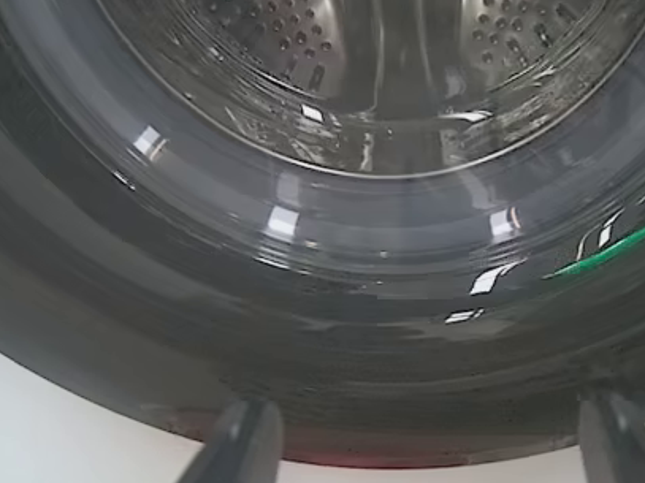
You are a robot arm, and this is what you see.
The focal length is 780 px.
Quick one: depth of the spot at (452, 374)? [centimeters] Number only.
35.4

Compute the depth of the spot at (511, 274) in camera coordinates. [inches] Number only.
13.9

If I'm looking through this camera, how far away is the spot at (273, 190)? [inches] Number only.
14.7

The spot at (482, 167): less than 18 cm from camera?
No

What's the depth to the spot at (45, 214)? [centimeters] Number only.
33.7

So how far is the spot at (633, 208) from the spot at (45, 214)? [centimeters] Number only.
25.3

